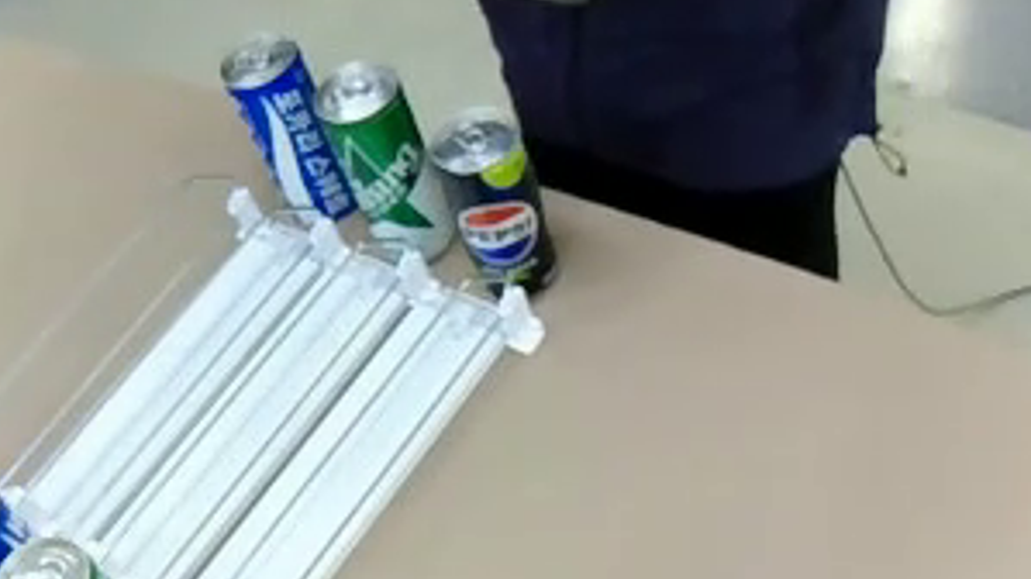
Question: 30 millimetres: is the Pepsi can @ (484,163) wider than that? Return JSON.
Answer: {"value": true}

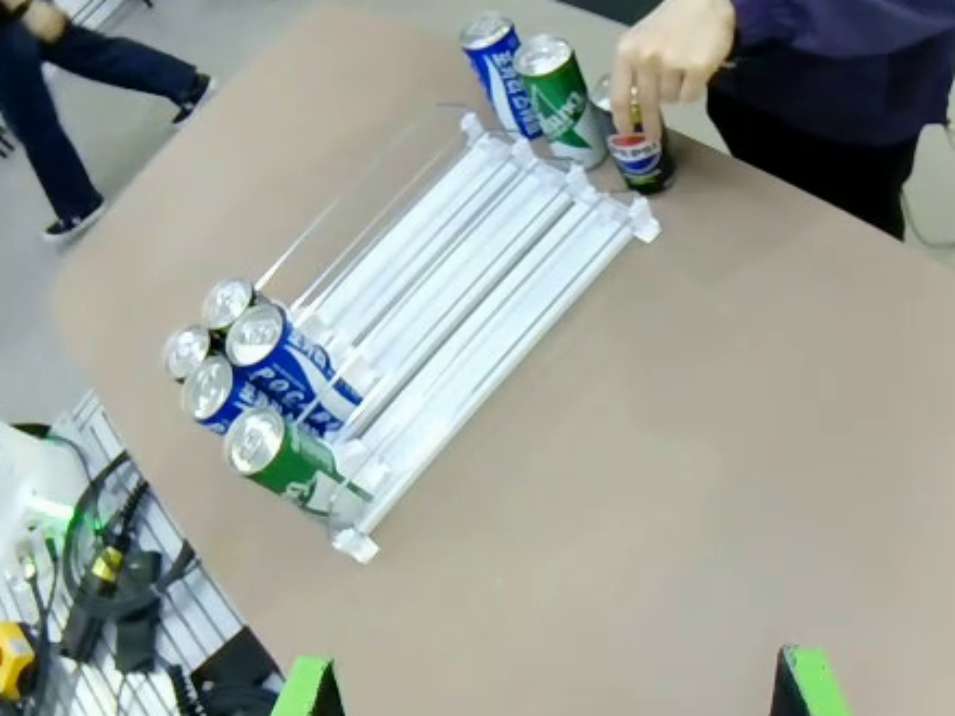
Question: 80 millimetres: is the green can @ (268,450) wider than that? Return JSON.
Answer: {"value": false}

